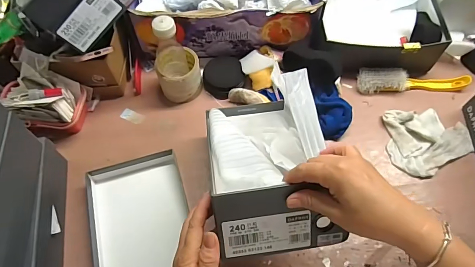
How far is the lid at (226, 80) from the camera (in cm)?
71.4
